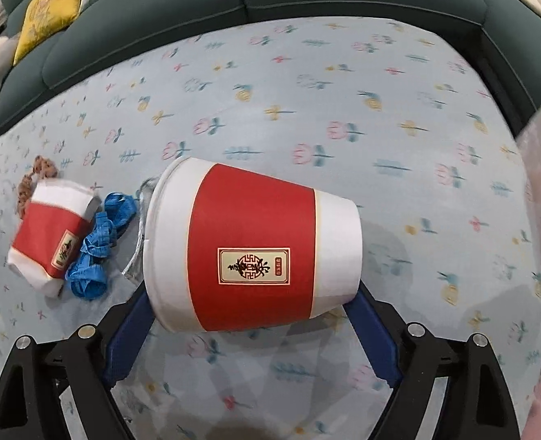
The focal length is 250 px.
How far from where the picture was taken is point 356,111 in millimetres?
158

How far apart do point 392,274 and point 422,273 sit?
0.019 m

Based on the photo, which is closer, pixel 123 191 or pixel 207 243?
pixel 207 243

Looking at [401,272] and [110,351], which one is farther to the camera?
[401,272]

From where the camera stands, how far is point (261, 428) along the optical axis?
11.1 cm

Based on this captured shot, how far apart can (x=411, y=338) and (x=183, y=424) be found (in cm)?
14.4

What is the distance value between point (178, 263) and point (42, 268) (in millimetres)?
128

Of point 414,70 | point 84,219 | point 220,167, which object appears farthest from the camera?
point 414,70

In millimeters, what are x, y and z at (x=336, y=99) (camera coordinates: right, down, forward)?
(48, -85, 163)

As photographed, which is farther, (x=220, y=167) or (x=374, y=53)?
(x=374, y=53)

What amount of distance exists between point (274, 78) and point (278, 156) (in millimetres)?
73

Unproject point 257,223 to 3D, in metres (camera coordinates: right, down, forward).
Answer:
(-0.005, 0.001, 0.092)

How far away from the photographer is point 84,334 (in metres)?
0.060

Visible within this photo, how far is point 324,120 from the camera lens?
0.522 feet

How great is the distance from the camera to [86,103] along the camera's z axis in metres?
0.213

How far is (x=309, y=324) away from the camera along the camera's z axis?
127 millimetres

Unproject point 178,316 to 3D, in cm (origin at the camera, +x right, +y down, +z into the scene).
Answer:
(-3.7, 4.0, 9.4)

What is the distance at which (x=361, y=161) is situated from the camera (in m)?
0.148

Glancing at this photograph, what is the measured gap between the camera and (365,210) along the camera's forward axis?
0.139m

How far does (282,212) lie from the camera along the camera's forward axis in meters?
0.095

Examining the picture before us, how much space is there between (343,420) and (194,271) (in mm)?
120

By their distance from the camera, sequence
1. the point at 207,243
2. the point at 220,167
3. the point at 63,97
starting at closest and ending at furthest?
1. the point at 207,243
2. the point at 220,167
3. the point at 63,97

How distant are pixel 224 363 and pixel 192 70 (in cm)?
23.3
